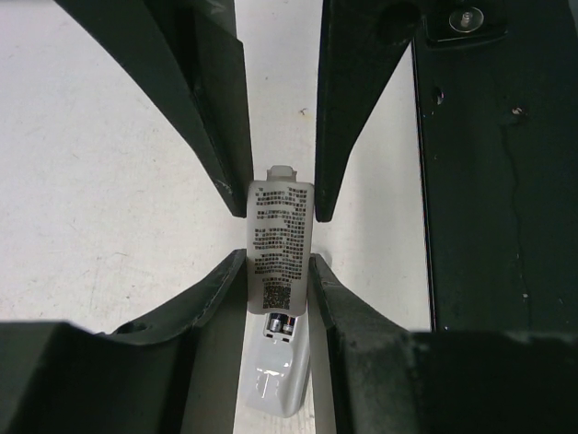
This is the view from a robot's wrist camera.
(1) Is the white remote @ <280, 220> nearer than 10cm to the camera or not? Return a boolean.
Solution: False
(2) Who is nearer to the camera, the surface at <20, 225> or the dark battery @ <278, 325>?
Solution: The dark battery @ <278, 325>.
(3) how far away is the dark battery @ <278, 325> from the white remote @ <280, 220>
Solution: Approx. 17.2cm.
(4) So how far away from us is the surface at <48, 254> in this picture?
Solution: Approx. 38.2cm.
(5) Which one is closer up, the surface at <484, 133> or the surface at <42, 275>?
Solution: The surface at <484, 133>.
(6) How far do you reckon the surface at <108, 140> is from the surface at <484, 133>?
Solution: Approx. 38.8cm.
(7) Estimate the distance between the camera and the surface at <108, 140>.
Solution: Approx. 41.1cm.
